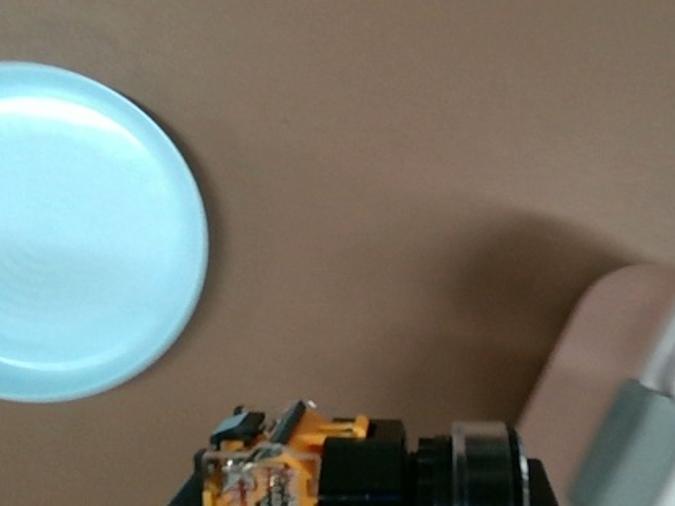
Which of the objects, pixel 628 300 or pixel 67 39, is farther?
pixel 67 39

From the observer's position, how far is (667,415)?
0.252 m

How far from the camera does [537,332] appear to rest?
410mm

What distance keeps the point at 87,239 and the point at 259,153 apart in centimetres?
11.0

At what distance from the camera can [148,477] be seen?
0.407m

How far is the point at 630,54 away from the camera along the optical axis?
390 mm

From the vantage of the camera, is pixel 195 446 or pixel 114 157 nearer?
pixel 114 157

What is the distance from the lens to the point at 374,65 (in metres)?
0.383

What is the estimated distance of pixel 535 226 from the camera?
0.401 m

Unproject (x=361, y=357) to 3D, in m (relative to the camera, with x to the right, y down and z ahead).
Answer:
(0.016, 0.067, 0.406)

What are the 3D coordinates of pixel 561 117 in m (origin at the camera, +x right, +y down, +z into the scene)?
(0.144, -0.087, 0.393)

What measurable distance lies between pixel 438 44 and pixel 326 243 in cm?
14.0

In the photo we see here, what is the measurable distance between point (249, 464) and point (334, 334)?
27.5 cm

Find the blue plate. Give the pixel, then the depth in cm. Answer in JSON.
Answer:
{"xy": [41, 230], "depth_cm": 37.8}

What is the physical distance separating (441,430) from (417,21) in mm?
262

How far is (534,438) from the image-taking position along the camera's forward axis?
1.212 ft

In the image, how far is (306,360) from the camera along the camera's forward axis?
0.404m

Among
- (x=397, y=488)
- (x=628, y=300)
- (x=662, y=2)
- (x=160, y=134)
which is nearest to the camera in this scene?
(x=397, y=488)
